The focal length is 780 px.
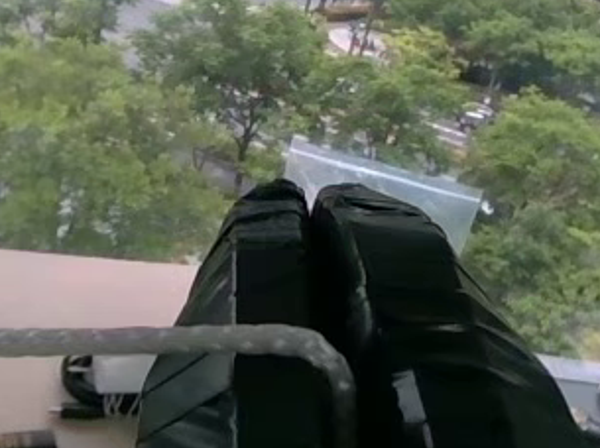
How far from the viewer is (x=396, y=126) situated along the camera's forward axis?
3.239ft

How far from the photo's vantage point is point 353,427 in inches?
2.61

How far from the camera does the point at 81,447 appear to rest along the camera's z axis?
1.462 ft

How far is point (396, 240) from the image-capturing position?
3.06 inches

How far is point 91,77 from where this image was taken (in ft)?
2.95

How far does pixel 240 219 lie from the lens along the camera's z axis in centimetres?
8.1

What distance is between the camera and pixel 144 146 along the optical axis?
3.109 feet

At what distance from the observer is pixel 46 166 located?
36.96 inches

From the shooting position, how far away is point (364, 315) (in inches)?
2.67
